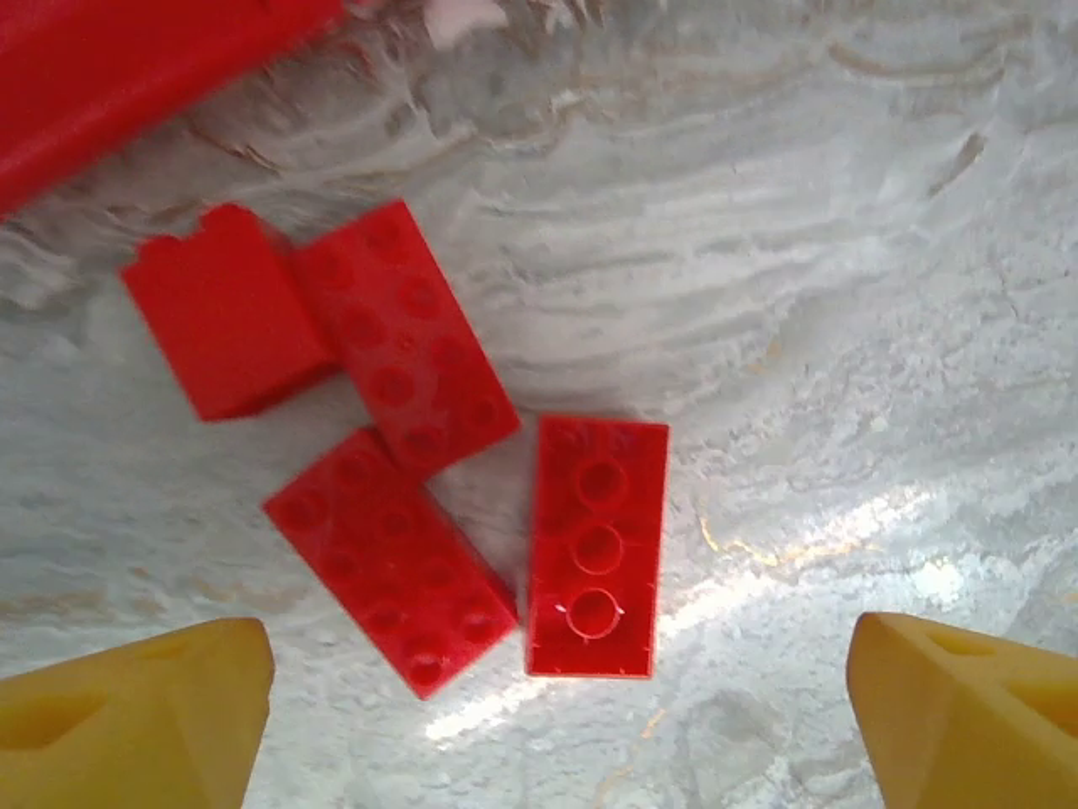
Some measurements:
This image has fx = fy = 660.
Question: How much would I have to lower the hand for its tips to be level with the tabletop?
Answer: 9.1 cm

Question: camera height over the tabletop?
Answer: 18.2 cm

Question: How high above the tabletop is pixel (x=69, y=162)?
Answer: 2.8 cm

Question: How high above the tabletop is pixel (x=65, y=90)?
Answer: 3.9 cm

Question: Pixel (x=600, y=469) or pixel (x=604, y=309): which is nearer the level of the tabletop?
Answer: pixel (x=604, y=309)

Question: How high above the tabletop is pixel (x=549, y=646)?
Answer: 2.1 cm

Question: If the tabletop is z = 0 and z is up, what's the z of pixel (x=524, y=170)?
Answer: 0.0 cm

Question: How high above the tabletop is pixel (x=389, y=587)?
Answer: 1.9 cm

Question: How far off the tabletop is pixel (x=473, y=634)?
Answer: 1.8 cm

